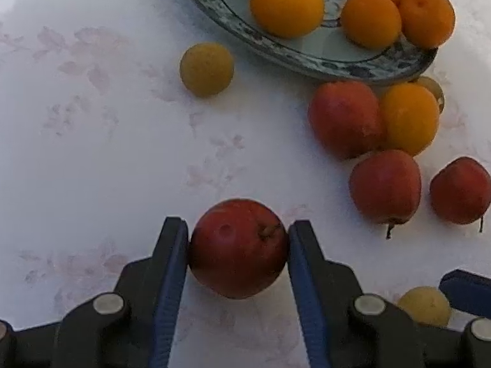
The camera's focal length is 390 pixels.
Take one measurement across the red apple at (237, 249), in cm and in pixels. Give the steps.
Real span ~ 3.2 cm
Edge pixels: (226, 298), (250, 199)
Span in pixels = sqrt((250 - 226)**2 + (298 - 199)**2) = 102 px
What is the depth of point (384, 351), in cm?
6.3
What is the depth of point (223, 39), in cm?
19.5
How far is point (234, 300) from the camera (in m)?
0.129
